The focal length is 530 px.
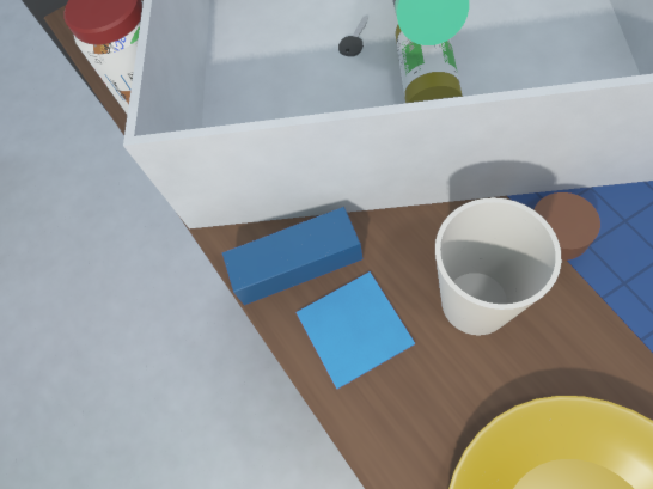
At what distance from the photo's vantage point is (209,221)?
0.436m

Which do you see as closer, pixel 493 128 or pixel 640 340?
pixel 493 128

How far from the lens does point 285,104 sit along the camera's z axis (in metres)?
0.484

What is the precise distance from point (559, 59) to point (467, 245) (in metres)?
0.228

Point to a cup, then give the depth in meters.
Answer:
[494,263], 0.376 meters

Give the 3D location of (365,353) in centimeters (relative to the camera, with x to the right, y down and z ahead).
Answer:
(2.8, 7.8, 38.2)

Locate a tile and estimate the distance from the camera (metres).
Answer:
(354, 329), 0.390 metres

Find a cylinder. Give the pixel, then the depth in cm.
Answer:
[571,221], 38.4 cm

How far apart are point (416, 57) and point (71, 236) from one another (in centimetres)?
138.3

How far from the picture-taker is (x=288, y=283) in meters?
0.405

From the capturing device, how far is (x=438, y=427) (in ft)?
1.174

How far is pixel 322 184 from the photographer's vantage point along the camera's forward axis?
1.287ft

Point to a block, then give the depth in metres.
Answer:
(292, 256), 0.389 metres

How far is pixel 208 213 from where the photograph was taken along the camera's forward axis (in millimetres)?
423

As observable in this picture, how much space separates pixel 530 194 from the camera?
1.378 feet

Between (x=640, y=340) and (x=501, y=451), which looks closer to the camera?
(x=501, y=451)

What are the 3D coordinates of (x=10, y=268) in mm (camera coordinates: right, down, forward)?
(-908, 68, 1520)

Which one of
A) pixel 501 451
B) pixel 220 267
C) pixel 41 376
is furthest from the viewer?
pixel 41 376

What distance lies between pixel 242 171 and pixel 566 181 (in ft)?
0.808

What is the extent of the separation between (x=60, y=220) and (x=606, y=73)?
152.0cm

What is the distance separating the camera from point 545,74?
1.519 ft
